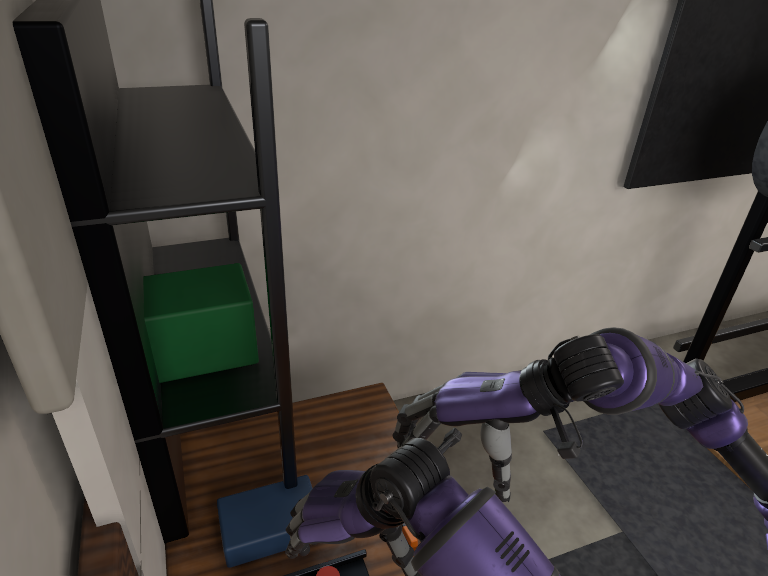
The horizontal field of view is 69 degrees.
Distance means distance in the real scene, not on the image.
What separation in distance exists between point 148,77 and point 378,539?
5.641 feet

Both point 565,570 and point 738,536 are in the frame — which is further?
point 738,536

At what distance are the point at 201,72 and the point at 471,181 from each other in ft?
4.246

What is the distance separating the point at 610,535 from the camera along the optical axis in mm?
2609

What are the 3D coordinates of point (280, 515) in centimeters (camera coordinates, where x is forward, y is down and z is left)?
(160.6, 65.8, 29.9)

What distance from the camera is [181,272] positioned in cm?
158.1

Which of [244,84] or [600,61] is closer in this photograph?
[244,84]

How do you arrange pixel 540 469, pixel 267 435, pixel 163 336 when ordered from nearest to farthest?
pixel 163 336
pixel 267 435
pixel 540 469

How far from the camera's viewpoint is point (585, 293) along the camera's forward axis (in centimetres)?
340.2

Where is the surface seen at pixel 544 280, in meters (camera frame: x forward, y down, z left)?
(3.211, -0.043, -0.928)

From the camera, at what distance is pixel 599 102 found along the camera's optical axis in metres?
2.689

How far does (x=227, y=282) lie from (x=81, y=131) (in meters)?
0.634

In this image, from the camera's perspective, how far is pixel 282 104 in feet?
7.090

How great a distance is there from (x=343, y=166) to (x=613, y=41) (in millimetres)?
1372

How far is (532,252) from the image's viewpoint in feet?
10.036

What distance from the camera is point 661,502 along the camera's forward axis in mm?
2754

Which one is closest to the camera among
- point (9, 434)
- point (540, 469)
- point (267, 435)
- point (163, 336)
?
point (9, 434)

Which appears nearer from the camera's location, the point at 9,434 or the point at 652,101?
the point at 9,434

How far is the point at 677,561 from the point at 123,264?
262.5cm

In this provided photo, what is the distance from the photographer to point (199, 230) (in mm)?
2311

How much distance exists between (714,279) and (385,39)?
293.6 cm

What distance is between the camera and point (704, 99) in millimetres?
2771

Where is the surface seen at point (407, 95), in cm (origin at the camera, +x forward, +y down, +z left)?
(232.3, -80.5, -9.8)
